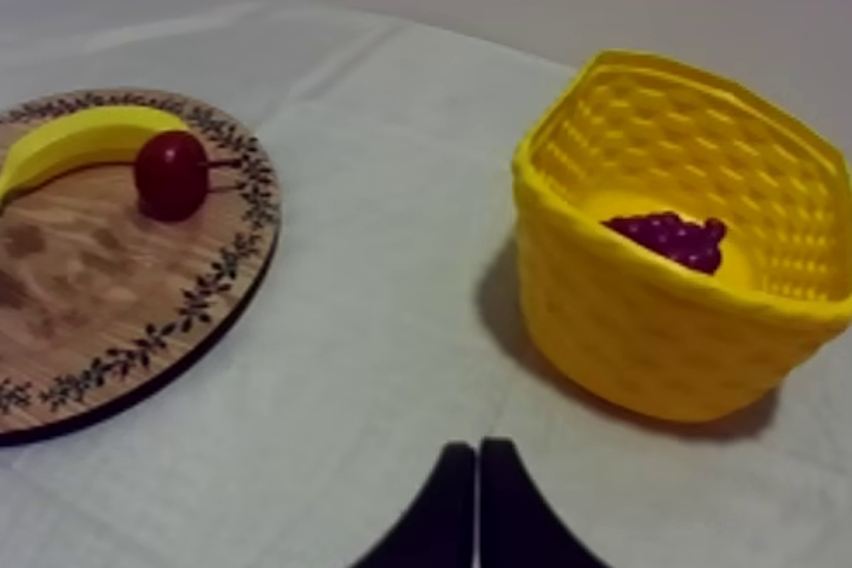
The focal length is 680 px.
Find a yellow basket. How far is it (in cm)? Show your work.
Pixel: (648, 353)
Opposite edges: (526, 133), (818, 349)
Size in the image = sqrt((818 - 526)^2 + (349 - 133)^2) = 363 px
True size: about 16.7 cm
Depth = focal length * true size / size in the image = 680 * 16.7 / 363 = 31.3 cm
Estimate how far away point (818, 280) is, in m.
0.350
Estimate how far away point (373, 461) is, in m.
0.292
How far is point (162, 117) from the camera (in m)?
0.384
